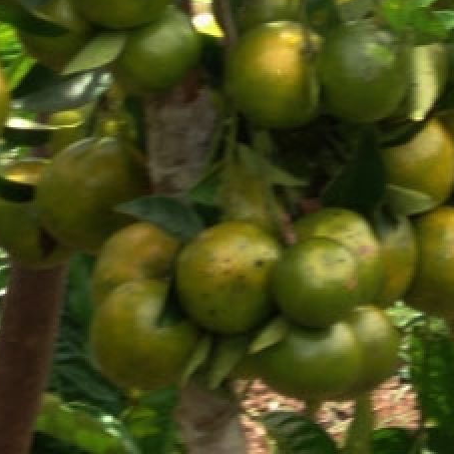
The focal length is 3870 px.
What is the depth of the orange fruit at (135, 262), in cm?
234.1
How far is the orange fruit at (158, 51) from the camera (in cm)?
233.6
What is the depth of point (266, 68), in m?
2.29
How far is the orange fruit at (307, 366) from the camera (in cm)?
227.1
